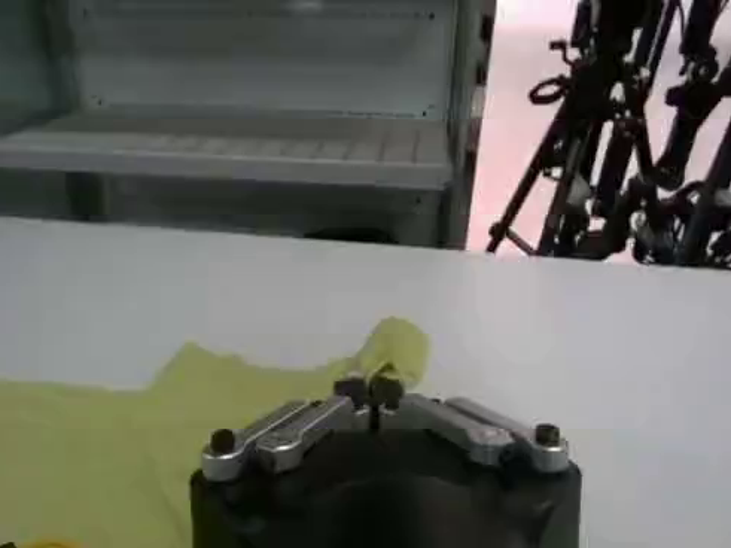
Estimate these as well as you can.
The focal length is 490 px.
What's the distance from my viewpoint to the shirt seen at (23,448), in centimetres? 20.9 centimetres.
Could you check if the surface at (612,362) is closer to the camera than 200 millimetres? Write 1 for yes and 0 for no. 0
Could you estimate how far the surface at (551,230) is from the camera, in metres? 0.903 metres.
